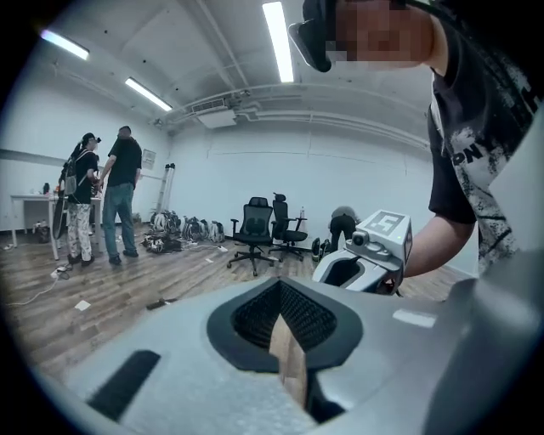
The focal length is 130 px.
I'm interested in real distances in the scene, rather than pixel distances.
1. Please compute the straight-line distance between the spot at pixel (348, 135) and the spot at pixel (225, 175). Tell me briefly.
Close to 2.99 m.
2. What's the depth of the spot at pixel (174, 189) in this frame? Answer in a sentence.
I'd estimate 3.12 m.
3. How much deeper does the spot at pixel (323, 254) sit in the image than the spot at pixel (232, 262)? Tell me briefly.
Estimated 0.35 m.
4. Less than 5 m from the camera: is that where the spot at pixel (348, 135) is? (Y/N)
Y.
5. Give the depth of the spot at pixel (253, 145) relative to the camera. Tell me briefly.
About 2.76 m from the camera.
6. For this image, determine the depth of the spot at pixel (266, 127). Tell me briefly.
2.71 m, roughly.
